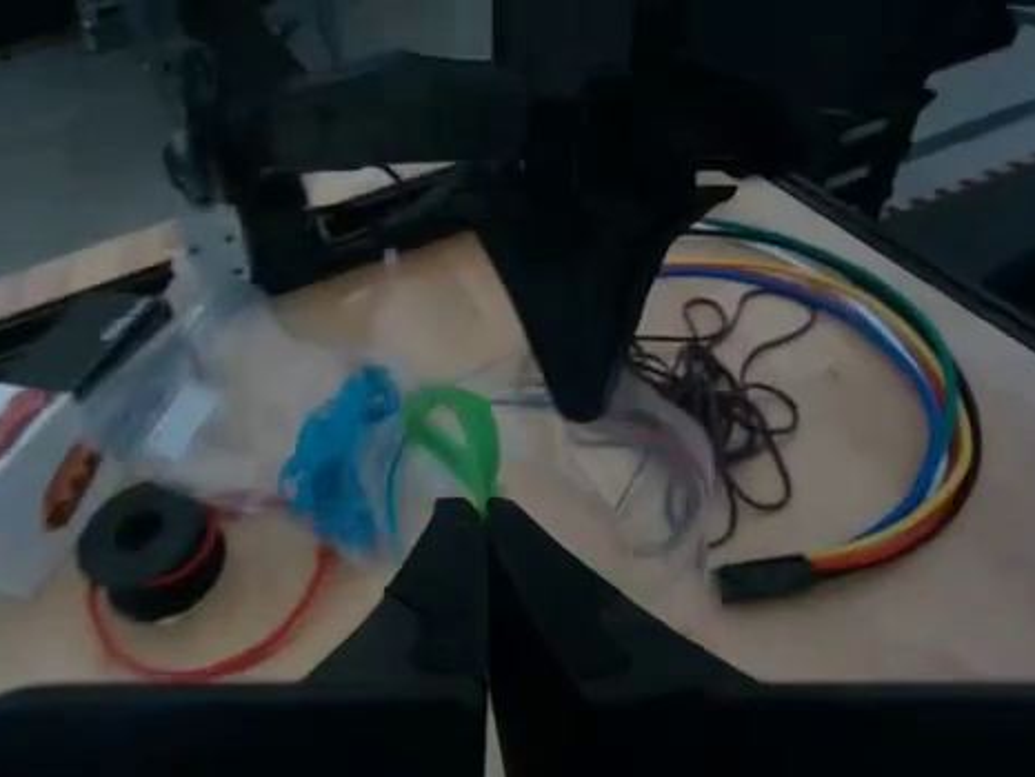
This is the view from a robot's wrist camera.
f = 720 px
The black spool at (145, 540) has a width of 73 mm.
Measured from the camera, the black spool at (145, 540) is 366 mm away.
